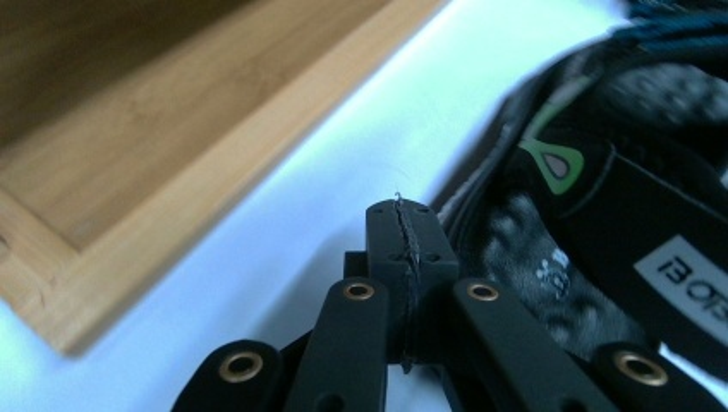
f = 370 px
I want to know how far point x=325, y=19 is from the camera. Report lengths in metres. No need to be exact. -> approx. 0.19 m
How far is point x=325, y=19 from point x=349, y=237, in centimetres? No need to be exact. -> approx. 12 cm
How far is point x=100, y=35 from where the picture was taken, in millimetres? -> approx. 167 mm
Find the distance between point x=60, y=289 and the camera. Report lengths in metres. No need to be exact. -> approx. 0.11 m
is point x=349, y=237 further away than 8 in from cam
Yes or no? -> no
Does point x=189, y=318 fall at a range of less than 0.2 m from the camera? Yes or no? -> yes
